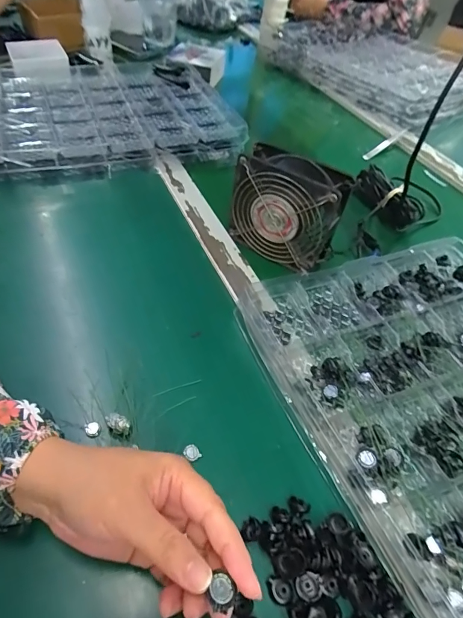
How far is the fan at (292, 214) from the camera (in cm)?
44.2
